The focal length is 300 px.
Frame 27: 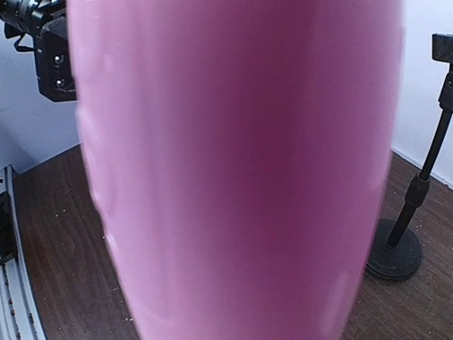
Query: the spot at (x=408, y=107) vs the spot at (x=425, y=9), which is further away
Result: spot at (x=408, y=107)
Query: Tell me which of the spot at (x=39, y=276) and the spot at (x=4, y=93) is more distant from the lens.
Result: spot at (x=4, y=93)
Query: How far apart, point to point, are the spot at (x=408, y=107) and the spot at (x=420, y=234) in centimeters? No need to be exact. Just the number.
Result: 27
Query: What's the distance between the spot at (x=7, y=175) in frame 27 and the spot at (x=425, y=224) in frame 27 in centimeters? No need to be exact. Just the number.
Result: 88
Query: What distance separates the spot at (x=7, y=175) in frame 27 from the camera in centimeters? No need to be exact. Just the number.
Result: 60
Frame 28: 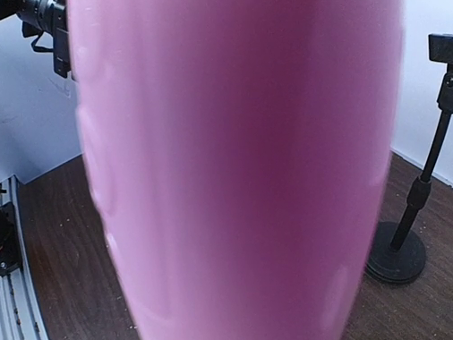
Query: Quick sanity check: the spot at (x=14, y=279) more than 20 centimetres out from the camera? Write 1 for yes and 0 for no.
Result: 1
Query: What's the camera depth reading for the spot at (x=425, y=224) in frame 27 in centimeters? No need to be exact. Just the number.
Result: 43
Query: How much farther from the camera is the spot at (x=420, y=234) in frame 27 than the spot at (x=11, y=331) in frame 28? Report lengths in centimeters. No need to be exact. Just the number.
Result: 8
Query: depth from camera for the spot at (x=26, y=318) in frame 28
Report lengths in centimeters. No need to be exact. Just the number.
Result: 35
